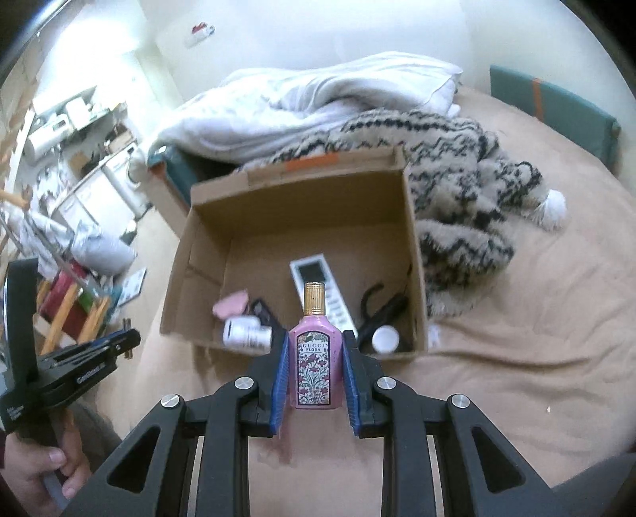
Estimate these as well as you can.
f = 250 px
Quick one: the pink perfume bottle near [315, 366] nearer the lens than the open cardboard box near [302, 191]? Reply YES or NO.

YES

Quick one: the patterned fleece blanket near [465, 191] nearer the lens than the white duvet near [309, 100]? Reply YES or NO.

YES

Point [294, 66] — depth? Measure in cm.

approximately 115.8 centimeters

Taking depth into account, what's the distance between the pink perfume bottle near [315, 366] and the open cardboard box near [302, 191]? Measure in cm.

approximately 21.8 centimeters

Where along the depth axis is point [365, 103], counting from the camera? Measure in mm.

approximately 585 millimeters

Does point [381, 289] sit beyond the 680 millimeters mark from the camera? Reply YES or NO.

NO

